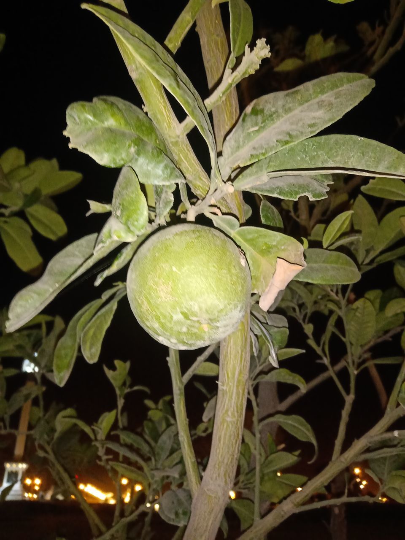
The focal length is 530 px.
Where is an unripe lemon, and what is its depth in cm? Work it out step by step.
Location: (189, 286)
Edges: (181, 225), (196, 347)
Size in the image = √((196 − 181)² + (347 − 225)²) = 123 px
True size ≈ 6.3 cm
Depth = focal length × true size ÷ size in the image = 530 × 6.3 ÷ 123 = 27.1 cm
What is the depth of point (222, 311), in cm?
26.9
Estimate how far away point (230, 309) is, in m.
0.27
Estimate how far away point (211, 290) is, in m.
0.27
